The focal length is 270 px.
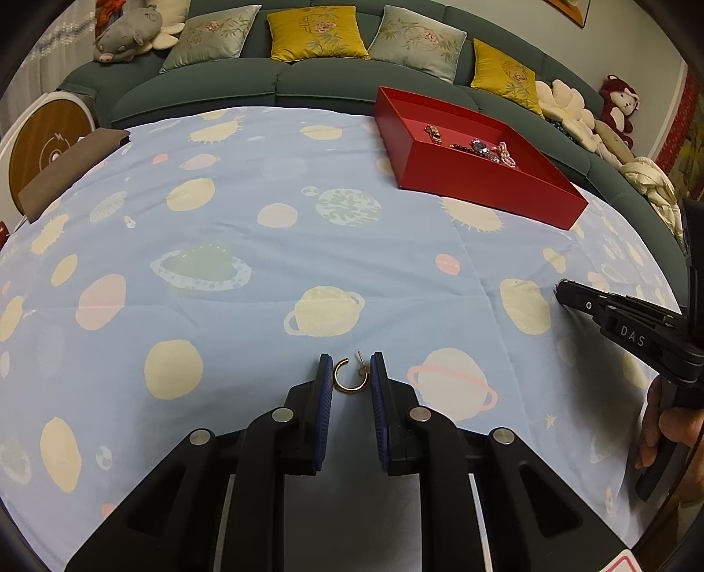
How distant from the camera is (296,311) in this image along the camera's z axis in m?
0.143

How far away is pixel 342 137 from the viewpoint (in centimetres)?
28.0

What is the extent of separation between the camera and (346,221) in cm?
19.1

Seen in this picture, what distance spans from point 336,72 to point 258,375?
940 mm

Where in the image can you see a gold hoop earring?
(350,374)

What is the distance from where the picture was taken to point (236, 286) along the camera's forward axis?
146mm

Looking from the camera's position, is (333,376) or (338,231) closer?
(333,376)

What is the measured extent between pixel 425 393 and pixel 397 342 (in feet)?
0.100

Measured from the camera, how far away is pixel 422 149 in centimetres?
19.3

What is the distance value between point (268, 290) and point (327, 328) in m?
0.040

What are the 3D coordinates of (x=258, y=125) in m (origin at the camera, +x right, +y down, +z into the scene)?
(-0.121, -0.215, 0.280)

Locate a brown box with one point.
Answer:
(71, 172)

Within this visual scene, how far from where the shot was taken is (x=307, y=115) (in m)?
0.315

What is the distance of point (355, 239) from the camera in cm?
18.2

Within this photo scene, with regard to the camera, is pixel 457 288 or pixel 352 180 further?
pixel 352 180

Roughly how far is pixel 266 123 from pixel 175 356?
305 mm

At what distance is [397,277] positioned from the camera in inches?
6.60

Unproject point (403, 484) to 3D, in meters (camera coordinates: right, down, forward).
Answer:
(0.022, 0.084, 0.100)

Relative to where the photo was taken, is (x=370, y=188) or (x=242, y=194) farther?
(x=370, y=188)
